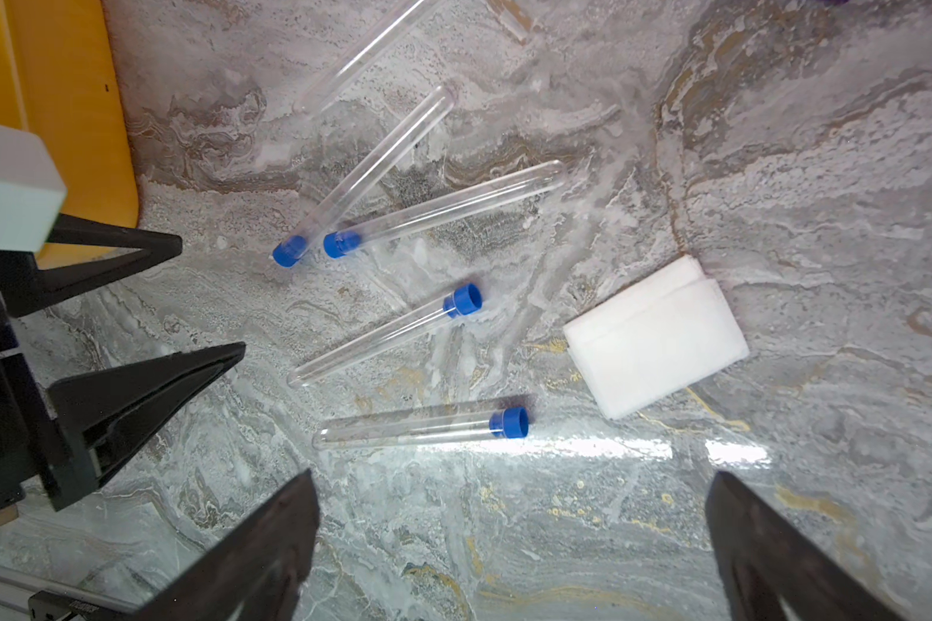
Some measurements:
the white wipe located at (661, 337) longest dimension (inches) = 3.0
